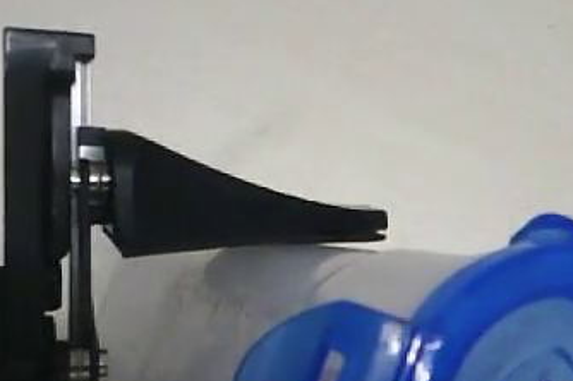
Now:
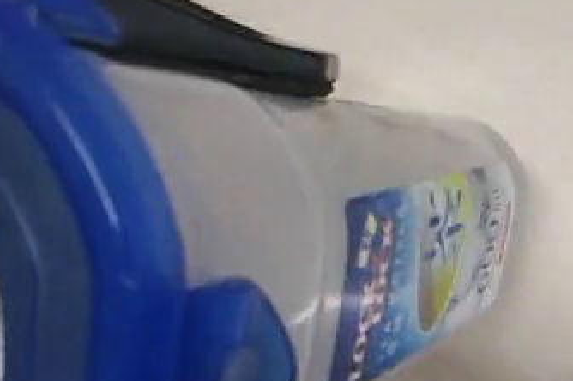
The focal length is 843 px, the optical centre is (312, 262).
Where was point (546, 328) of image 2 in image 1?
out of view
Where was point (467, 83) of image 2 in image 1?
[429, 240]
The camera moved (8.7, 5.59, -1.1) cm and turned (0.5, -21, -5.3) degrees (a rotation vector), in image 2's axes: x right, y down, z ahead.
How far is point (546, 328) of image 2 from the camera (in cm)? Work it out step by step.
Same point in image 1: out of view, so can't triangulate
Depth ≈ 24.3 cm
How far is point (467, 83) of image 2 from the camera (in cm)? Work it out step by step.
Same point in image 1: (429, 240)
Lens distortion: small
Corrected for the turn = (429, 240) rotated by (-0.5, 21, 5.3) degrees = (778, 273)
Parallax in x = 778 − 467 = 311 px
Pixels from centre = 778 − 312 = 466 px
Depth = (focal length × move right − pixels from centre × move ahead) / parallax = (843 × 8.7 − 466 × (-1.1)) / 311 = (7334.1 − (-512.6)) / 311 = 7846.7 / 311 = 25.2 cm
